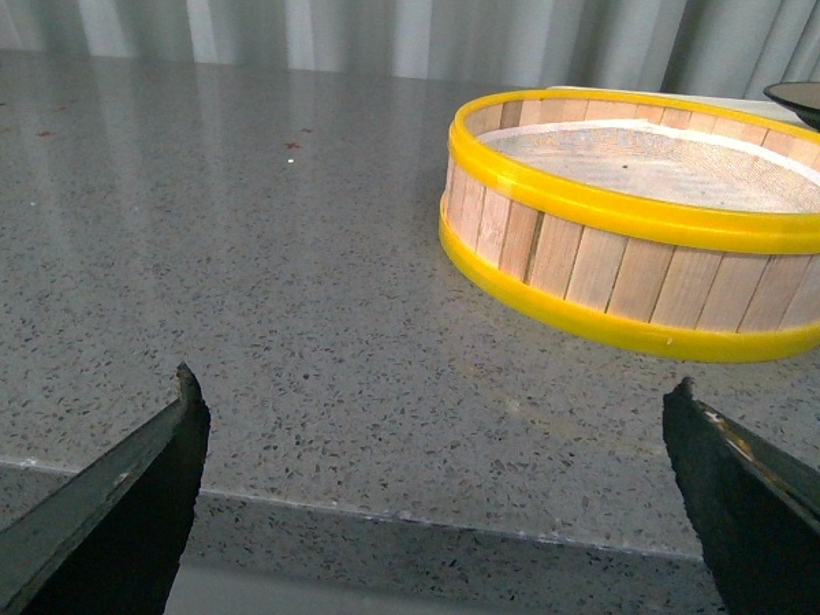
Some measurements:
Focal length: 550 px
gap fingertips the yellow-rimmed steamer basket @ (633, 256) (inches): 6.0
